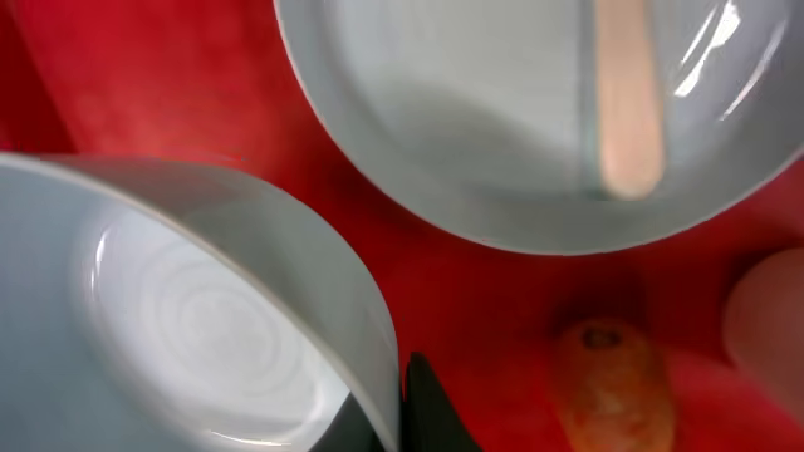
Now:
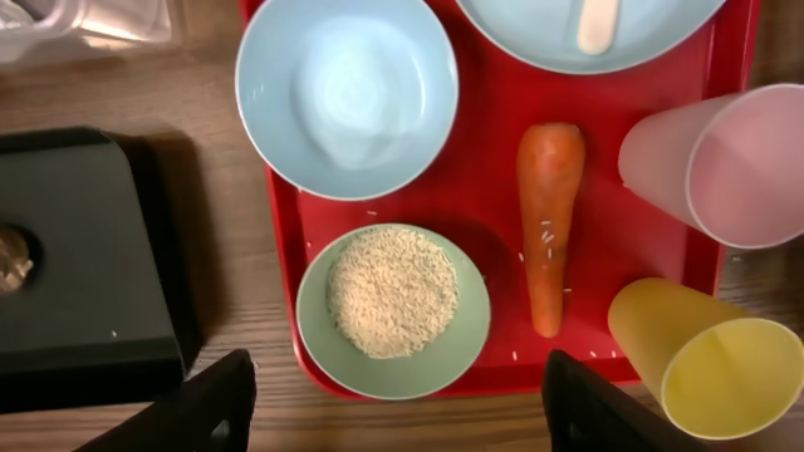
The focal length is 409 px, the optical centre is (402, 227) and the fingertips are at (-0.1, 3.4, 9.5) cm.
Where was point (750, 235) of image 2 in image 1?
out of view
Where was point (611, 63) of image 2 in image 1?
[675, 206]
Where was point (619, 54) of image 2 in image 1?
[685, 185]
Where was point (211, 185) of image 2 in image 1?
out of view
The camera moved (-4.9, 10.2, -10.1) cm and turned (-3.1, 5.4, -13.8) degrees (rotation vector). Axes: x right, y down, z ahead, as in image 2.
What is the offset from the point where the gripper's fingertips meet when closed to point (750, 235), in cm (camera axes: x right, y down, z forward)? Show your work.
Same point in image 1: out of view, so can't triangulate
Estimated depth ≈ 19.9 cm
Right of the camera ≈ 17.2 cm
Down from the camera ≈ 0.4 cm
Offset = (right, down, depth) − fingertips = (17.2, 0.4, 19.9) − (-0.1, 3.4, 9.5) = (17.3, -3.0, 10.4) cm
Is that point where the fingertips would close? no
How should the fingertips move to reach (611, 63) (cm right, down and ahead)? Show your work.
Same point in image 1: (675, 206)
Lens distortion: small
Without the rotation = (675, 206) rotated by (3.1, -5.4, 13.8) degrees = (623, 243)
Disparity in y = 243 − 63 = 180 px
Pixels from centre = 243 − 227 = 16 px
Depth = (focal length × move down − pixels from centre × move ahead) ÷ disparity = (409 × 10.2 − 16 × (-10.1)) ÷ 180 = (4171.8 − (-161.6)) ÷ 180 = 4333.4 ÷ 180 = 24.1 cm
Right of the camera ≈ 12.4 cm
Down from the camera ≈ -9.8 cm
Offset = (right, down, depth) − fingertips = (12.4, -9.8, 24.1) − (-0.1, 3.4, 9.5) = (12.5, -13.2, 14.6) cm
Is that point where the fingertips would close? no
